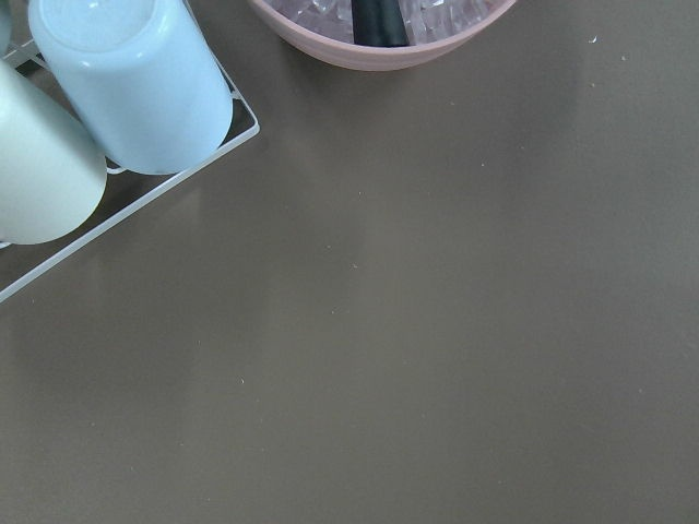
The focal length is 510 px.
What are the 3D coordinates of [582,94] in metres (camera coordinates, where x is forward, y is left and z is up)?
(0.373, -0.171, 0.126)

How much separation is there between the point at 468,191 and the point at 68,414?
0.313 m

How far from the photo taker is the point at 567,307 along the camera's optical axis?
1.206 feet

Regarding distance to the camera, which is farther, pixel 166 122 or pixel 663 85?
pixel 663 85

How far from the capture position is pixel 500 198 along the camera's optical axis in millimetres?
366

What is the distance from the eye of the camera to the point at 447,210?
1.191 ft

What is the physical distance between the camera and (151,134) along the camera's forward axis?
0.768ft

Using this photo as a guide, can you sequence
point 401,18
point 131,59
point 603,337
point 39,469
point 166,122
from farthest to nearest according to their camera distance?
1. point 603,337
2. point 39,469
3. point 401,18
4. point 166,122
5. point 131,59

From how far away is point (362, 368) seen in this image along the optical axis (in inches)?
13.95

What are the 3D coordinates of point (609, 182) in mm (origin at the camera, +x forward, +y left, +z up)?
(373, -191, 60)

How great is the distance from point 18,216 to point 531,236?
0.314 meters

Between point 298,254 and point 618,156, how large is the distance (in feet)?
0.805

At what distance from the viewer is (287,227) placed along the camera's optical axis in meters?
0.354

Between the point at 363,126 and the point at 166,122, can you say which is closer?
the point at 166,122

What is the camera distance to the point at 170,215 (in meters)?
0.348

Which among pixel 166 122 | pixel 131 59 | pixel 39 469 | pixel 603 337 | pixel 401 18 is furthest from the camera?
pixel 603 337

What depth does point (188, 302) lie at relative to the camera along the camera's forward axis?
0.346 m

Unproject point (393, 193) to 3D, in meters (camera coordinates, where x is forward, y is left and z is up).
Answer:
(0.360, -0.031, 0.051)

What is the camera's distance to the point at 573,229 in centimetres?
37.0

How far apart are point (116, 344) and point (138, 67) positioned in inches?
8.21

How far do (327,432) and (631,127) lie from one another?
31.4 centimetres

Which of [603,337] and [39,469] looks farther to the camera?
[603,337]

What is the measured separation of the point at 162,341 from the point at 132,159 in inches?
5.48
